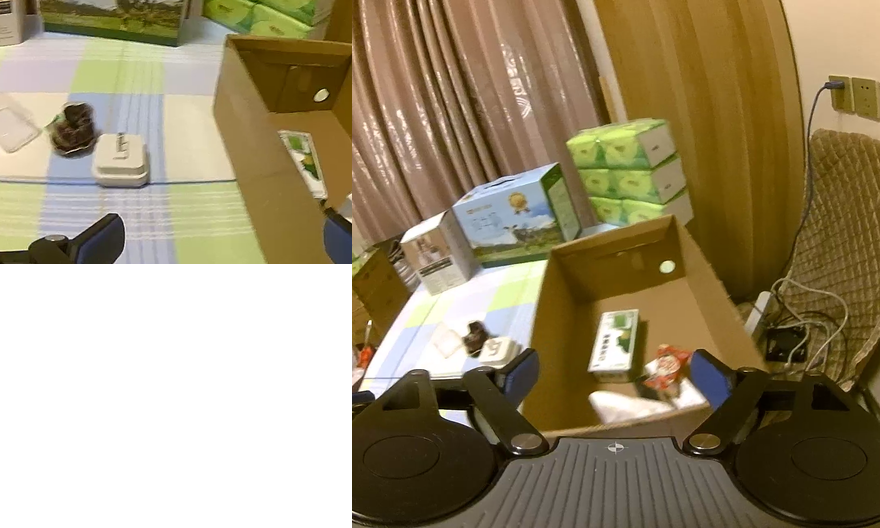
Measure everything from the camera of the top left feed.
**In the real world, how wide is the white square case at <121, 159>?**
Just about 6.5 centimetres.

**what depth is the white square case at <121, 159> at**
Depth: 40.3 centimetres.

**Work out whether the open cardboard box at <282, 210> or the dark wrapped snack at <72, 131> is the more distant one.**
The dark wrapped snack is the more distant one.

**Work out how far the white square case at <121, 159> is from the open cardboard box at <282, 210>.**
I'd say 19.3 centimetres.

